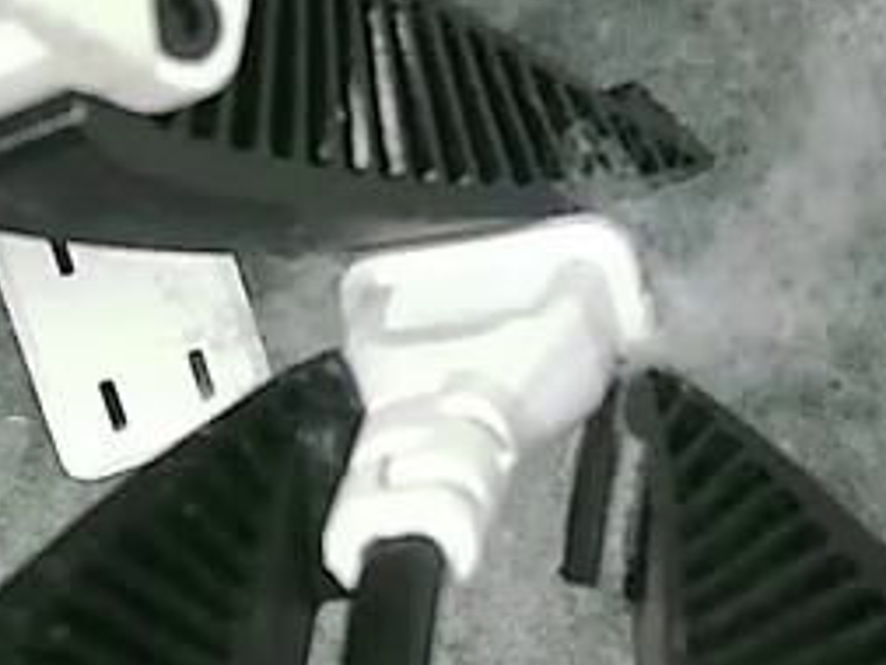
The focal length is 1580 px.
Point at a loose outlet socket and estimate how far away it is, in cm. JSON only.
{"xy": [131, 344], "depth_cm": 23.0}
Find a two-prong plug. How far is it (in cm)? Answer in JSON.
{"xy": [481, 316], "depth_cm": 13.1}
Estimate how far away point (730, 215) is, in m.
0.261
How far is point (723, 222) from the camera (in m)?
0.261
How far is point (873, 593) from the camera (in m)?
0.101
